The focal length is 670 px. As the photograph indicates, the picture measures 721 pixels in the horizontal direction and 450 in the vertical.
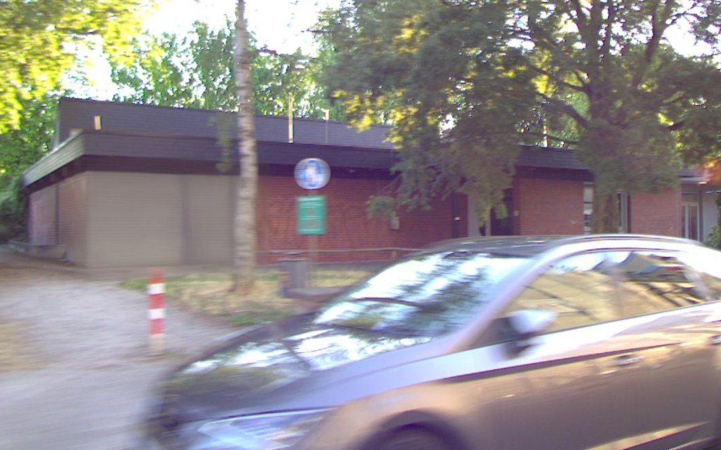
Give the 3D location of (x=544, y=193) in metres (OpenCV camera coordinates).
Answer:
(6.74, -1.11, 24.97)

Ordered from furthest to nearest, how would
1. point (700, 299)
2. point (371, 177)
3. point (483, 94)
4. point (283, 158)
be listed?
point (371, 177) > point (283, 158) > point (483, 94) > point (700, 299)

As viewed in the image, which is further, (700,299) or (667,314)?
(700,299)

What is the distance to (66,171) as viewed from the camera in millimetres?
24522

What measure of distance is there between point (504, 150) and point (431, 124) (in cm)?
243

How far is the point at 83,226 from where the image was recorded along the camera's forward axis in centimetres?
1959

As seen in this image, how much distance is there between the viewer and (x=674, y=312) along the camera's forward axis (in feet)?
13.3

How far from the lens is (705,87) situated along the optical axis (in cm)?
1309

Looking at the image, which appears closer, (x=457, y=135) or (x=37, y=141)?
(x=457, y=135)

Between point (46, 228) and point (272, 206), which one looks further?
point (46, 228)

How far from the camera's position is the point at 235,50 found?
11.9 metres

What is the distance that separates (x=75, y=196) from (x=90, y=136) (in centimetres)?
313

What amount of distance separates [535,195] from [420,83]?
34.1 ft

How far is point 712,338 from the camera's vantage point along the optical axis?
415 centimetres

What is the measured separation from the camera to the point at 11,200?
110 ft

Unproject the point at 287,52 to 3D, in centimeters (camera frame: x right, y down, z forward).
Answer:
(-138, -311, 1247)

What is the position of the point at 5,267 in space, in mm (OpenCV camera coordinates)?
(-8760, 1003, 16468)

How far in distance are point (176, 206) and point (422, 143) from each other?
8.37 m

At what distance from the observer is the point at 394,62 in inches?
660

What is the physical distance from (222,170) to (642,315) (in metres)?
18.9

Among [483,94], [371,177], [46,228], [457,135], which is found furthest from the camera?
[46,228]

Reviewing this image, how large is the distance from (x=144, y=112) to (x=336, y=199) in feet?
28.6

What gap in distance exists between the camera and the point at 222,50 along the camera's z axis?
42.3 ft
